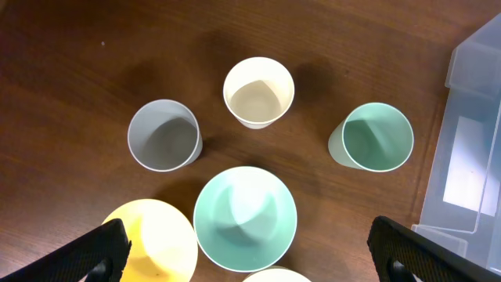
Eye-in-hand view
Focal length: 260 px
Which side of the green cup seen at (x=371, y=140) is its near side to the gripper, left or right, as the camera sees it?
left
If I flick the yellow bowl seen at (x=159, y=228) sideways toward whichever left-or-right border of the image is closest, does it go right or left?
left
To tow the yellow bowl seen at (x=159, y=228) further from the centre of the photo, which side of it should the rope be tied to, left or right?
left
